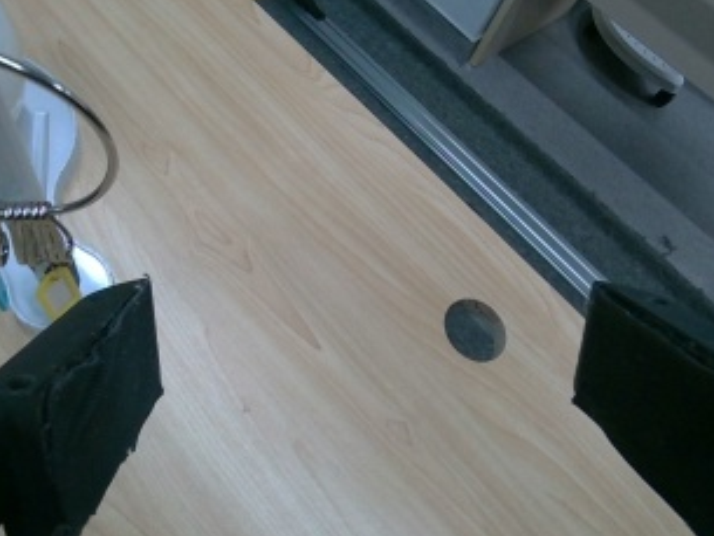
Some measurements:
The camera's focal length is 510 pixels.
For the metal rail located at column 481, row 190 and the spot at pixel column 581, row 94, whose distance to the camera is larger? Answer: spot at pixel column 581, row 94
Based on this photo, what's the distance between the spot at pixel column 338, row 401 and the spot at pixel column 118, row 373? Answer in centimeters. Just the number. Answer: 25.9
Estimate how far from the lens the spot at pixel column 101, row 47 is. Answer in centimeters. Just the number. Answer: 39.9
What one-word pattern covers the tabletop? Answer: Woodgrain
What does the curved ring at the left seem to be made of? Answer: Shiny metal
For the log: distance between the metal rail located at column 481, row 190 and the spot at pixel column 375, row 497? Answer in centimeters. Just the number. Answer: 97.3
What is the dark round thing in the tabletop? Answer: A hole
